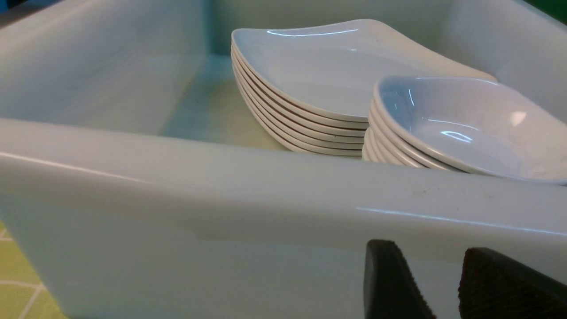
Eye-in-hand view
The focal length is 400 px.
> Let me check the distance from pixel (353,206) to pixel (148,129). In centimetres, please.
31.4
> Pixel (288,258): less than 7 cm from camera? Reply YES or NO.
NO
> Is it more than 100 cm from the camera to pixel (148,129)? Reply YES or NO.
NO
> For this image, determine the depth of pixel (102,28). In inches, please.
10.7
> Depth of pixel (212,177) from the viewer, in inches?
5.0
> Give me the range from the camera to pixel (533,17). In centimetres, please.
34.7
